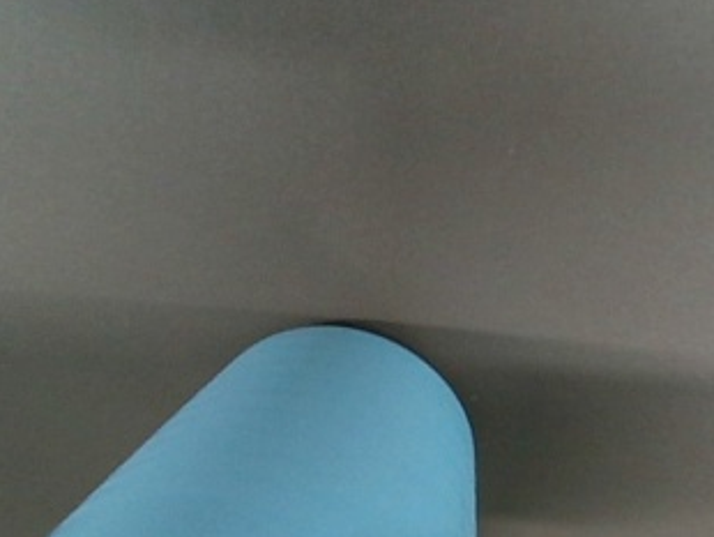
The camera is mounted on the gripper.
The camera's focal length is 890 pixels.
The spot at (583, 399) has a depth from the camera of seven inches.
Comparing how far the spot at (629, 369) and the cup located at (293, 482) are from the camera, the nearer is the cup located at (293, 482).
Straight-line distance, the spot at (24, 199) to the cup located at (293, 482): four inches.
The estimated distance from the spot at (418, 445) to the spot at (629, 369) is two inches.
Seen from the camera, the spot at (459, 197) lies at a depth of seven inches.
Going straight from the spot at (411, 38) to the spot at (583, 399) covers three inches.
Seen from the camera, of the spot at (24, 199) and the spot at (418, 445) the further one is the spot at (24, 199).
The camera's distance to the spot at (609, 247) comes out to seven inches.
